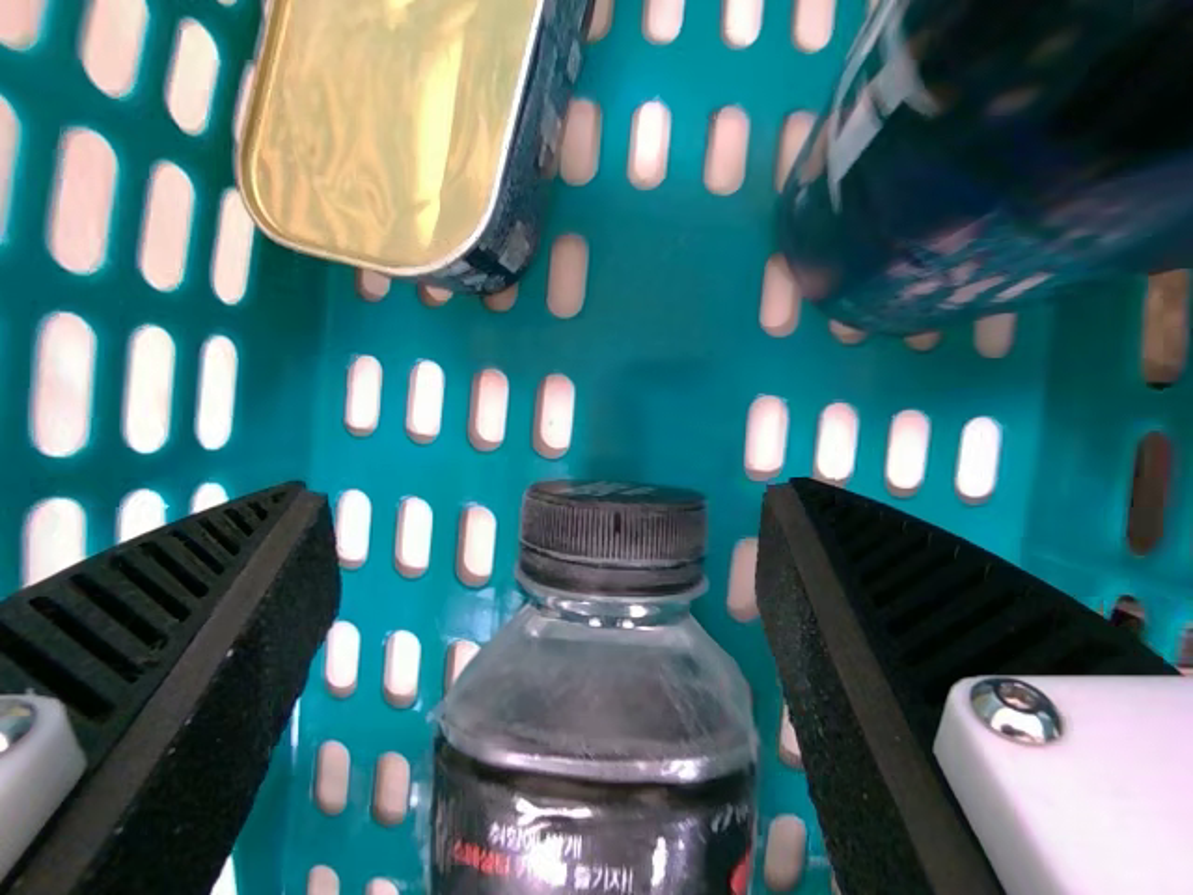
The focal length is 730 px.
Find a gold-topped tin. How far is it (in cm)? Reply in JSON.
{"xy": [403, 122], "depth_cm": 14.5}
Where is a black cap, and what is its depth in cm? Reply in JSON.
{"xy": [610, 539], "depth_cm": 13.7}
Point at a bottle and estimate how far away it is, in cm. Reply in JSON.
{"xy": [599, 744], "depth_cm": 12.8}
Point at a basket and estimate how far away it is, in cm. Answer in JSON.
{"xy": [189, 364], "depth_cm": 15.8}
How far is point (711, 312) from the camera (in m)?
0.19
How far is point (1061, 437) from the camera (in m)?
0.17
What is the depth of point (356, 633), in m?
0.20
